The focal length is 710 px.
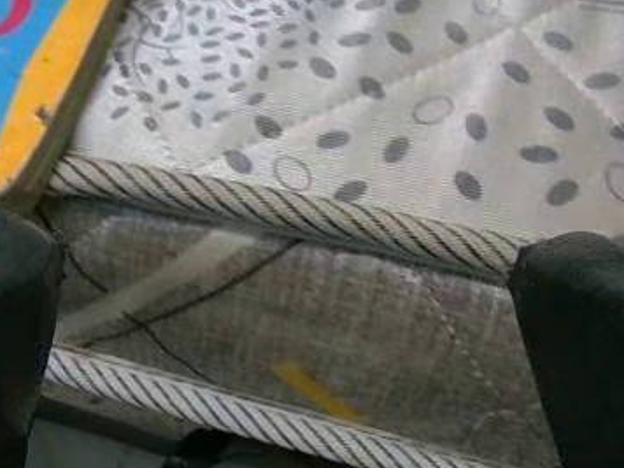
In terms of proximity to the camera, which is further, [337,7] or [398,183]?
[337,7]

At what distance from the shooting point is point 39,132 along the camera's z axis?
18.3cm

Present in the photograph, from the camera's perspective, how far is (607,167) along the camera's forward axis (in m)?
0.189

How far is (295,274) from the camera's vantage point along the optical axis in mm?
188

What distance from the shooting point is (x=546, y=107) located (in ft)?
0.647

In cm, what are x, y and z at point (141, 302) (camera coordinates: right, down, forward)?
(-5.0, 2.0, 20.6)

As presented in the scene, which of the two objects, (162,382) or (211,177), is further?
(162,382)

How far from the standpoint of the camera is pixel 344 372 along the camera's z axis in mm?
204

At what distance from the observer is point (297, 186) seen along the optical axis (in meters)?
0.184

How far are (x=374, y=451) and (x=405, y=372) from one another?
3.1 centimetres

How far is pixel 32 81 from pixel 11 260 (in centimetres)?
12.6

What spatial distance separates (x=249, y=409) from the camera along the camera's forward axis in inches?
8.68

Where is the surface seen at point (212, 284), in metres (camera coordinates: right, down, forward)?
(-0.027, 0.014, 0.195)

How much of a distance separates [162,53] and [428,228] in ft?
0.299

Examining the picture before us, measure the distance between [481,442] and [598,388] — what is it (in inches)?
5.27

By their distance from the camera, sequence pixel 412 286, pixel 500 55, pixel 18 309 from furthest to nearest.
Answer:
1. pixel 500 55
2. pixel 412 286
3. pixel 18 309

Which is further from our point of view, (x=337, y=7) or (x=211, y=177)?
(x=337, y=7)

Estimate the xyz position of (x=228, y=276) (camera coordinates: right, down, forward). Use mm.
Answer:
(-23, 12, 192)

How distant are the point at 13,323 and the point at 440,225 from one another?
0.123 meters

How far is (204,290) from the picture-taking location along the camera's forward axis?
0.197 m

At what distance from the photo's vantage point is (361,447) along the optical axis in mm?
215

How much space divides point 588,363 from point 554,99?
0.127m

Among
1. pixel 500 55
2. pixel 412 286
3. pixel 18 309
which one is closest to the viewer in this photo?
pixel 18 309
